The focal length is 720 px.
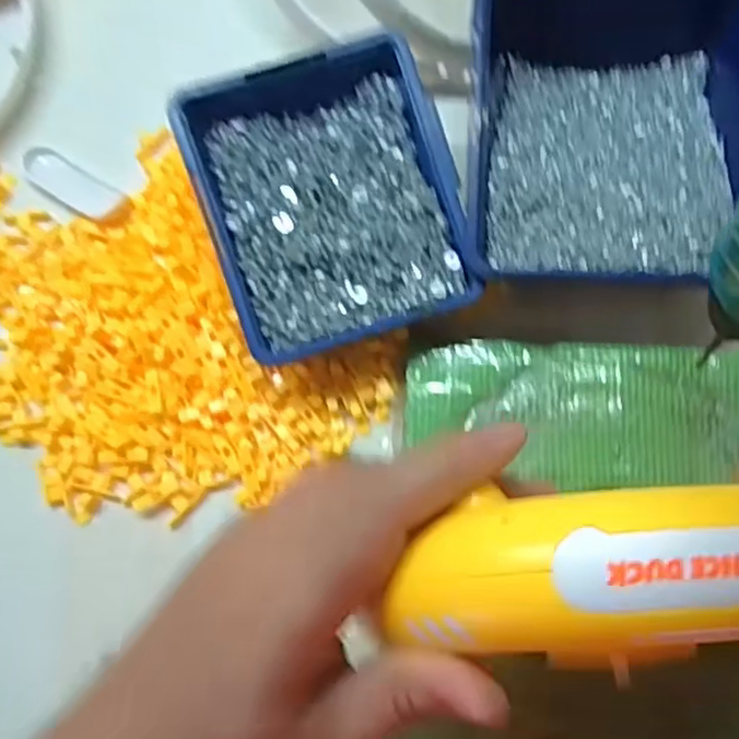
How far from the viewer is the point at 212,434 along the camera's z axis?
1.308 feet

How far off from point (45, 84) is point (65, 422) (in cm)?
20.6

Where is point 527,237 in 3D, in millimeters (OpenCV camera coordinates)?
(82, -63, 366)

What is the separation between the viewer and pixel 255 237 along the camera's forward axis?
38.9cm

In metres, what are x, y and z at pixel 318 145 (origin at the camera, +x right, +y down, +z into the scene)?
(-0.021, -0.110, 0.405)

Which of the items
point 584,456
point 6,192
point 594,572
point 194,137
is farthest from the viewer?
point 6,192

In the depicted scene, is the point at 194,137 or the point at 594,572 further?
the point at 194,137

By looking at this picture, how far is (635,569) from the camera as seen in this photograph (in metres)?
0.153

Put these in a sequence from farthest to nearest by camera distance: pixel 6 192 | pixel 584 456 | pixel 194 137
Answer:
1. pixel 6 192
2. pixel 194 137
3. pixel 584 456

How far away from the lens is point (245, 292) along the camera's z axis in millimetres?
380

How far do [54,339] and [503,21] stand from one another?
0.296 metres

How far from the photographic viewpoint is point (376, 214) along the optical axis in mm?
388

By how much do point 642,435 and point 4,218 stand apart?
1.228 feet

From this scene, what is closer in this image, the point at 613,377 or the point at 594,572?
the point at 594,572

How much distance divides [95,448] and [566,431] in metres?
0.248

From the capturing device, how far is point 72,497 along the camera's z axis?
40.8 centimetres

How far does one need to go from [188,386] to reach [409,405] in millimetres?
118

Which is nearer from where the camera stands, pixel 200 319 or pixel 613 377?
pixel 613 377

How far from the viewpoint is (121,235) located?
0.444 meters

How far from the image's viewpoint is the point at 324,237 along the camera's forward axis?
393 mm

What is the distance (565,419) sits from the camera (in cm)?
36.5

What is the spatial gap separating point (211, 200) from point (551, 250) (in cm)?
16.8

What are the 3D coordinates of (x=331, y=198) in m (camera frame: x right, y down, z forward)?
(-0.014, -0.083, 0.397)
